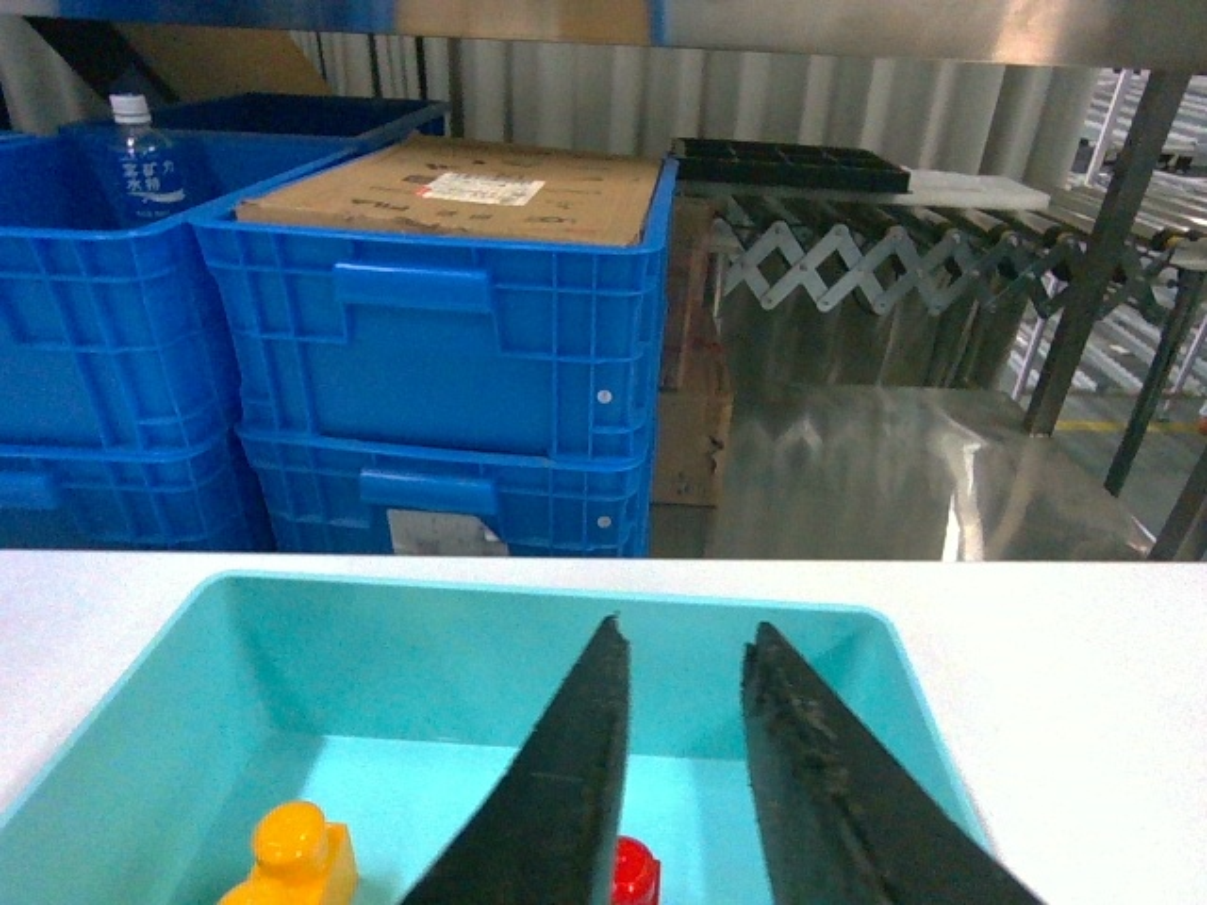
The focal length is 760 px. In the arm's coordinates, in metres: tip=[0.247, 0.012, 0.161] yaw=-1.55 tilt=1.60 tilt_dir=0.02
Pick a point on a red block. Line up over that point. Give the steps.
Red block: pixel (634, 870)
Spot straight below the gripper: below the picture
Gap right in the picture ≈ 0.001 m
Gap up in the picture ≈ 0.086 m
Picture right, in the arm's axes = (cos(yaw), sin(yaw)) = (cos(-1.55), sin(-1.55)) = (0.021, -1.000)
Picture up, in the arm's axes = (-sin(yaw), cos(yaw)) = (1.000, 0.021)
Move = gap right * picture right + gap up * picture up = 0.001 * (0.021, -1.000) + 0.086 * (1.000, 0.021) = (0.086, 0.001) m
New position = tip + move = (0.247, 0.012) + (0.086, 0.001) = (0.333, 0.013) m
Length of the move = sqrt(0.086^2 + 0.001^2) = 0.086 m
Lined up to begin with (within 0.02 m)? 0.086 >= 0.02, so no
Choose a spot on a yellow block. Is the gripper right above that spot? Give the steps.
Yellow block: pixel (295, 860)
Spot straight below the gripper: below the picture
Gap right in the picture ≈ -0.122 m
Gap up in the picture ≈ 0.093 m
Picture right, in the arm's axes = (cos(yaw), sin(yaw)) = (cos(-1.55), sin(-1.55)) = (0.021, -1.000)
Picture up, in the arm's axes = (-sin(yaw), cos(yaw)) = (1.000, 0.021)
Move = gap right * picture right + gap up * picture up = -0.122 * (0.021, -1.000) + 0.093 * (1.000, 0.021) = (0.090, 0.124) m
New position = tip + move = (0.247, 0.012) + (0.090, 0.124) = (0.337, 0.136) m
Length of the move = sqrt(0.090^2 + 0.124^2) = 0.153 m
Lined up (within 0.02 m)? 0.153 >= 0.02, so no
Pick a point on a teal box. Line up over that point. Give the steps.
Teal box: pixel (172, 660)
Spot straight below the gripper: below the picture
Gap right in the picture ≈ -0.193 m
Gap up in the picture ≈ 0.158 m
Picture right, in the arm's axes = (cos(yaw), sin(yaw)) = (cos(-1.55), sin(-1.55)) = (0.021, -1.000)
Picture up, in the arm's axes = (-sin(yaw), cos(yaw)) = (1.000, 0.021)
Move = gap right * picture right + gap up * picture up = -0.193 * (0.021, -1.000) + 0.158 * (1.000, 0.021) = (0.154, 0.196) m
New position = tip + move = (0.247, 0.012) + (0.154, 0.196) = (0.401, 0.208) m
Length of the move = sqrt(0.154^2 + 0.196^2) = 0.249 m
Lined up to begin with (within 0.02 m)? 0.249 >= 0.02, so no
